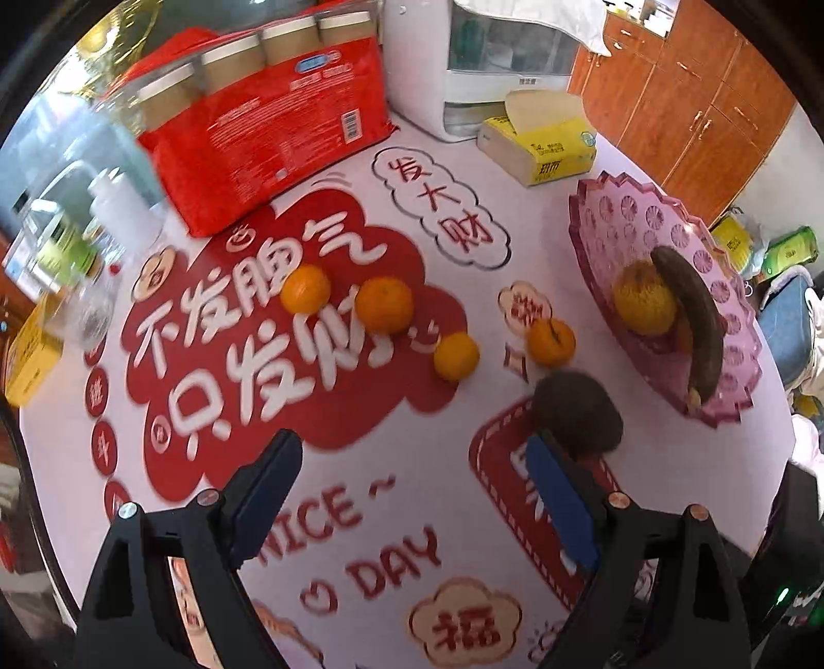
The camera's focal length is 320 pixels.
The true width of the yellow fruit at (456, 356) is 34 millimetres.
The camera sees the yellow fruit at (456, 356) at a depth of 218 millimetres.
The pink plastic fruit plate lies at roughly 272 millimetres from the camera.
